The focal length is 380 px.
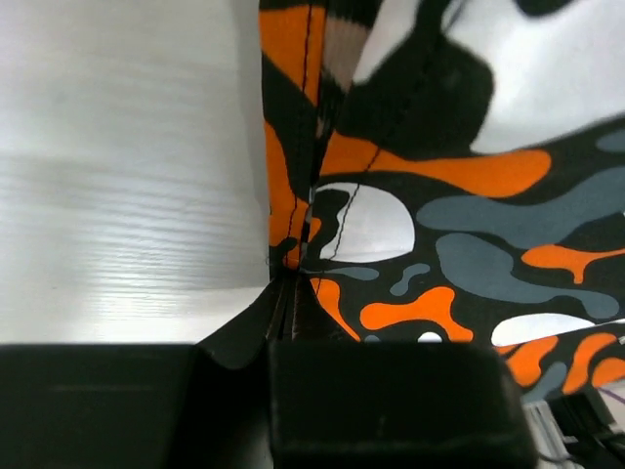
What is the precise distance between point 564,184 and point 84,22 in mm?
129

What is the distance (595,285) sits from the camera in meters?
0.162

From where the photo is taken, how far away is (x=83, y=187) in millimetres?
89

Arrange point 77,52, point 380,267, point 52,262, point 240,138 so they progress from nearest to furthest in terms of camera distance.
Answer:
point 77,52
point 240,138
point 52,262
point 380,267

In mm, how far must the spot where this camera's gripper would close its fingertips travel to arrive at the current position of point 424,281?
52

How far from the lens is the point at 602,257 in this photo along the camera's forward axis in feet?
0.476

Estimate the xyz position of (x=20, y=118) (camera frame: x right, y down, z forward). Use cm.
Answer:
(-5.4, -2.3, 7.2)

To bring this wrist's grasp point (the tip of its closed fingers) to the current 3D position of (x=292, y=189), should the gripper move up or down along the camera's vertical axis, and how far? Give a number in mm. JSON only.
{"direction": "up", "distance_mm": 30}

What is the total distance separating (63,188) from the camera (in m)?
0.088

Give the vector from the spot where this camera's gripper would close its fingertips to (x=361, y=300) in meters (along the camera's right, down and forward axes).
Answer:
(0.029, 0.009, 0.007)

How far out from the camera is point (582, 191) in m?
0.118

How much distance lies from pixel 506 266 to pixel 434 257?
3.2 centimetres

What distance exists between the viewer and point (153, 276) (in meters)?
0.125

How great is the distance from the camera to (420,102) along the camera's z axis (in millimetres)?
89

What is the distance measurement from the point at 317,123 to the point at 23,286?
0.341 ft

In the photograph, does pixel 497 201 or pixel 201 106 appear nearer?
pixel 201 106

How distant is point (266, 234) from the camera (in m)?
0.117

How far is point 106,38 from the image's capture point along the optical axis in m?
0.063

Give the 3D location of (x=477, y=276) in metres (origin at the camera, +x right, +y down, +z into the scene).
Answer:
(0.068, 0.015, 0.151)

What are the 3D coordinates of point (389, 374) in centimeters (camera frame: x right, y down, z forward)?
(0.7, 1.2, 3.3)

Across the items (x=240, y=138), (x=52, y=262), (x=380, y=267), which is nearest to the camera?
(x=240, y=138)

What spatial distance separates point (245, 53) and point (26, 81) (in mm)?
39

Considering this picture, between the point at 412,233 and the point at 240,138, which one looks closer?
the point at 240,138

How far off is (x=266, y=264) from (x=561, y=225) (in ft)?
0.334

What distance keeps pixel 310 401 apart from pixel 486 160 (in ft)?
0.315

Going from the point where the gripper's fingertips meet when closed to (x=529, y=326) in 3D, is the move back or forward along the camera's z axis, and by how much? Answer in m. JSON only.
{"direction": "forward", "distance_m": 0.037}

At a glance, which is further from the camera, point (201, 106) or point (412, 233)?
point (412, 233)
